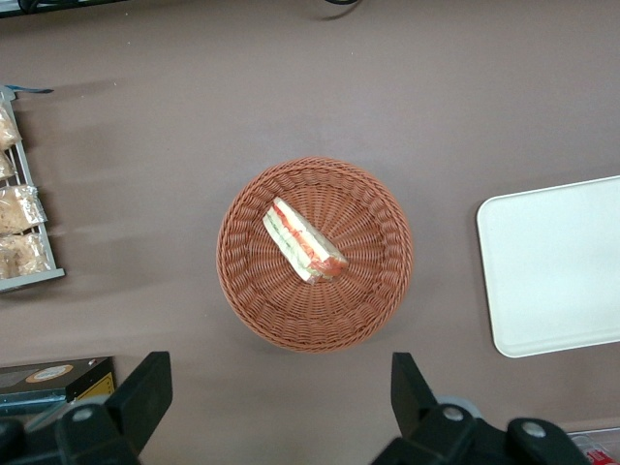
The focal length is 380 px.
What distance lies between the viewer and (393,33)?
590 millimetres

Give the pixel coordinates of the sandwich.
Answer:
(302, 242)

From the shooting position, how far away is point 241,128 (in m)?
0.61

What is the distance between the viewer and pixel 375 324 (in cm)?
56.8

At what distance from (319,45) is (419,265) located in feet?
1.28

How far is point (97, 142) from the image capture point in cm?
61.3

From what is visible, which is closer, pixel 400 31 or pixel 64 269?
pixel 400 31

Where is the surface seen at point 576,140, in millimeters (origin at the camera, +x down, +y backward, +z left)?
(-154, -594, -420)

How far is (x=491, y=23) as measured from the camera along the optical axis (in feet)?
1.92

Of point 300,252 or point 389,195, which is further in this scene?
point 389,195

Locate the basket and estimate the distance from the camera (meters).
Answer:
(377,291), 0.593 meters

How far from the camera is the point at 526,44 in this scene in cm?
58.6

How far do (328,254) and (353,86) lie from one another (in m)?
0.28

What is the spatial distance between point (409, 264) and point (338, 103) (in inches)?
10.95

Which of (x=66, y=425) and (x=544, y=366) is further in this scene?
(x=544, y=366)

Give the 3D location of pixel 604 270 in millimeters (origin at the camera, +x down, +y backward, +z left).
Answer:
(54, -603, -472)

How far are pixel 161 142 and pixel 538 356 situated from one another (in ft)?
2.34

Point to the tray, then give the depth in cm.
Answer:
(557, 266), 60.6 cm

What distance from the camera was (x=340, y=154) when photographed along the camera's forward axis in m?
0.60

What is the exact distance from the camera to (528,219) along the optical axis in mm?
602
